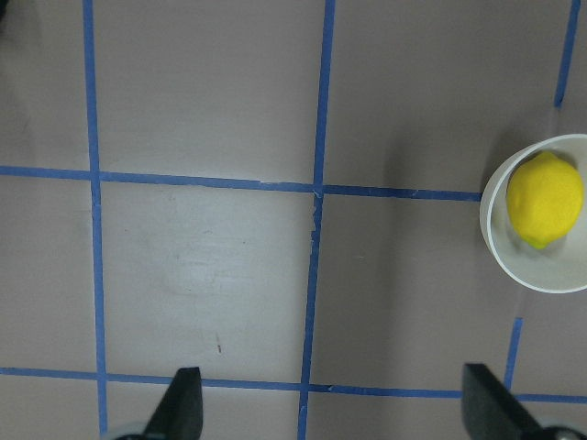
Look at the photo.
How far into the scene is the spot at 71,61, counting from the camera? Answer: 17.3 inches
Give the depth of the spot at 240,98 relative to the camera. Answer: 17.6 inches
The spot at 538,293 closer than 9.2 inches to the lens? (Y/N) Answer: N
